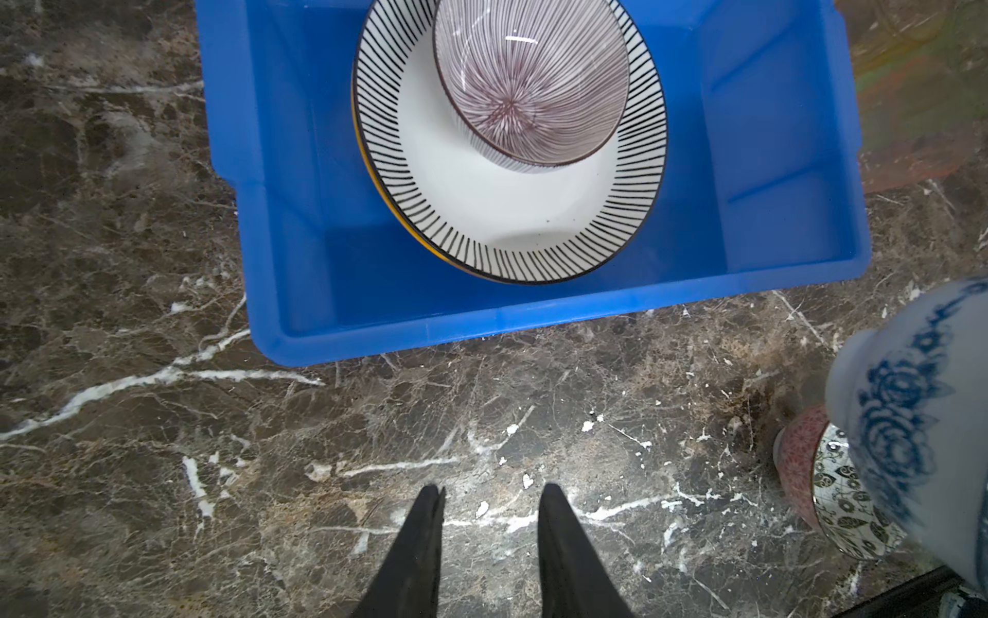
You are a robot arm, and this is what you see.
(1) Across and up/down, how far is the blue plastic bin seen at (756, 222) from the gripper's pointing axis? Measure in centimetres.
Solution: 22.1 right / 2.1 up
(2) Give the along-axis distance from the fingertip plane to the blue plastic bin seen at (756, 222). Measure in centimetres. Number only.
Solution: 21.8
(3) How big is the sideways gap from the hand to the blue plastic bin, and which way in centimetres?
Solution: 22.1 right
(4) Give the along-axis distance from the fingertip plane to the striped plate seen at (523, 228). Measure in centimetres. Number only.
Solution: 17.7
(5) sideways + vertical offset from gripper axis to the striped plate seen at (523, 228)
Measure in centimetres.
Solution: 2.6 right / 2.7 up
